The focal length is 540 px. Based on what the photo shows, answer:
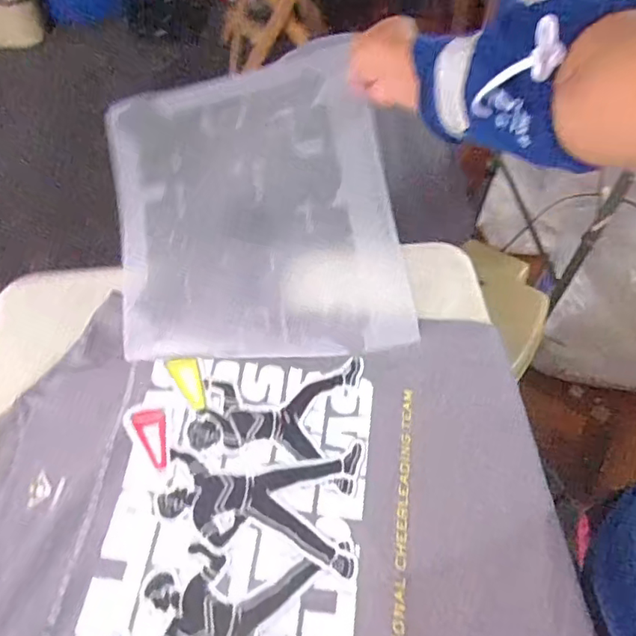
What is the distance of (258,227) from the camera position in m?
0.62

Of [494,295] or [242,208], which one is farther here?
[494,295]

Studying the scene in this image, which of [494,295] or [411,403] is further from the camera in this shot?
[494,295]

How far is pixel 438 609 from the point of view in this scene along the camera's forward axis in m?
0.47

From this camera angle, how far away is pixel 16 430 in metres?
0.56

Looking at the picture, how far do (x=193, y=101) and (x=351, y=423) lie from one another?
422 mm

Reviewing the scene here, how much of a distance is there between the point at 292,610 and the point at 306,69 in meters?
0.57

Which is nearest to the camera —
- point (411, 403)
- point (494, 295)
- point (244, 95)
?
point (411, 403)

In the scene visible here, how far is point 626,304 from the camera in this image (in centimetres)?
115.3

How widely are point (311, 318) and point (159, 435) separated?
0.21 m

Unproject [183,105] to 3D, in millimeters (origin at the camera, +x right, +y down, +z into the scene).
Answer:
(-161, -255, 645)

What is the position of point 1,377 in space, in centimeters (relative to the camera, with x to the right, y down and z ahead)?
(-36.7, 6.9, 62.4)

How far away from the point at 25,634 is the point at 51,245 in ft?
7.48

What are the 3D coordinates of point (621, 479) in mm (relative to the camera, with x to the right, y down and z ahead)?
(745, 396, 1318)

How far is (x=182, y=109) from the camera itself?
645 mm

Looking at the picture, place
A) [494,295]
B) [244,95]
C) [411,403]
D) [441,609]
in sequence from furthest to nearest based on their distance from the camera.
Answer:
[494,295]
[244,95]
[411,403]
[441,609]

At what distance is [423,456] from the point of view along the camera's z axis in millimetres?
552

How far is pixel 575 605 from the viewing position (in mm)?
476

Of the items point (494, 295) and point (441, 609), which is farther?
point (494, 295)

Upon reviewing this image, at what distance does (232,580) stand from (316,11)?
218.9 cm

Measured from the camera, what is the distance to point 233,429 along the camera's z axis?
1.843 feet

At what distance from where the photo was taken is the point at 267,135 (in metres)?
0.63

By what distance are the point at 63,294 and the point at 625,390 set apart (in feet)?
4.36
